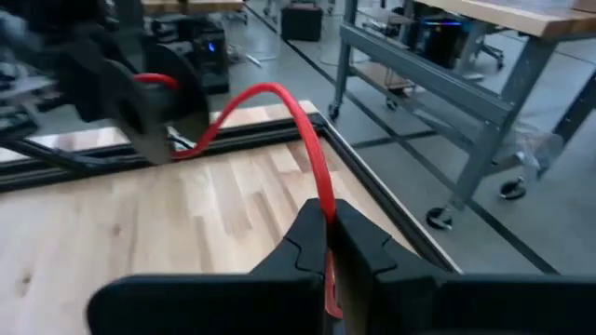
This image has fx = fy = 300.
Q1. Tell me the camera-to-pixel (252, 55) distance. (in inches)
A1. 135.9

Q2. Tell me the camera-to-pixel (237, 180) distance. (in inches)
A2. 23.0

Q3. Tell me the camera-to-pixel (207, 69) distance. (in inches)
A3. 101.2

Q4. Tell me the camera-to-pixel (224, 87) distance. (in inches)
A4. 103.2

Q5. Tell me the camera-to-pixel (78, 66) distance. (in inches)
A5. 8.3

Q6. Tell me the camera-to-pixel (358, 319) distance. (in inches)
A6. 2.8

